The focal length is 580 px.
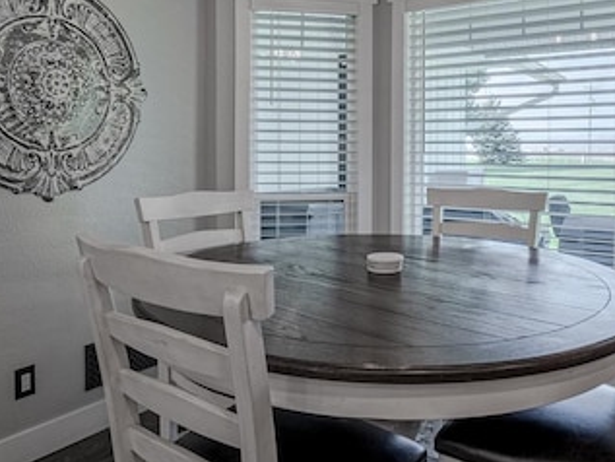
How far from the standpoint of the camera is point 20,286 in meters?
2.55

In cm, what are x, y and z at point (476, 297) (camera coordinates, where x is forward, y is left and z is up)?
(150, -44, -17)

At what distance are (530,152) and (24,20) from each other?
7.62 feet

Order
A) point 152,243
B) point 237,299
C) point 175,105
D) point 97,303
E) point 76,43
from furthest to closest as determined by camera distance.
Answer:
point 175,105, point 76,43, point 152,243, point 97,303, point 237,299

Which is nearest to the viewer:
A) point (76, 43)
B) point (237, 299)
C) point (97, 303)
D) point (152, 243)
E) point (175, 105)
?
point (237, 299)

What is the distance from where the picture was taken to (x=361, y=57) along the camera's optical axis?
3.18m

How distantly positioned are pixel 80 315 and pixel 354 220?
1458mm

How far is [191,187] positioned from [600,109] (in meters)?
2.13

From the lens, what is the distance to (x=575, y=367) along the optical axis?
1.17 m

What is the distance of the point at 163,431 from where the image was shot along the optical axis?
6.78 ft

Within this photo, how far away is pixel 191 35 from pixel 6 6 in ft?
3.23

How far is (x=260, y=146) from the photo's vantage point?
3256mm

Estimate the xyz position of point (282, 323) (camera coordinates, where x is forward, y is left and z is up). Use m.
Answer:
(1.34, 0.05, -0.20)

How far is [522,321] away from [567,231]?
5.26ft

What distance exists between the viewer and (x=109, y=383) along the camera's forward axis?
4.27 ft

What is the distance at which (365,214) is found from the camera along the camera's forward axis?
10.8 feet

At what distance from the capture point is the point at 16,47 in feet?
7.71

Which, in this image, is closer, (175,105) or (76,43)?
(76,43)

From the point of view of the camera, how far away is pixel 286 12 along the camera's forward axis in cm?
315

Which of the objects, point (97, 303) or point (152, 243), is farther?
point (152, 243)

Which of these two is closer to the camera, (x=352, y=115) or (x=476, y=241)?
(x=476, y=241)

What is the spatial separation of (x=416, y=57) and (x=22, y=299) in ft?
7.27

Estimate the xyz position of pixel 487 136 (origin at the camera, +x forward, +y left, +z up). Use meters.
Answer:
(2.89, -0.94, 0.49)
